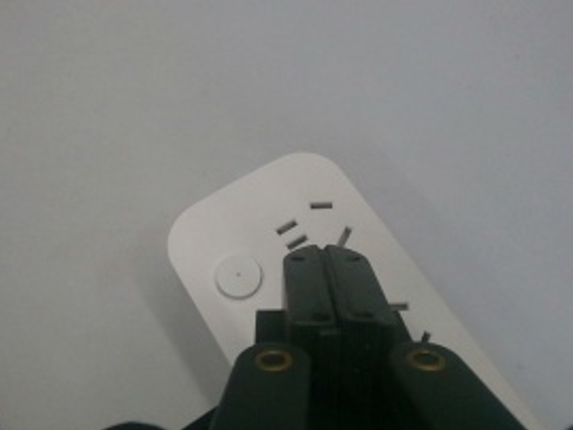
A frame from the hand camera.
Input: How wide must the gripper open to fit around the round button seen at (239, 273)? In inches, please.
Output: 0.6
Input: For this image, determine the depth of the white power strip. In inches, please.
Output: 6.2
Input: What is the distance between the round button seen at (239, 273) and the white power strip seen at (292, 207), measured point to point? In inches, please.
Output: 1.2
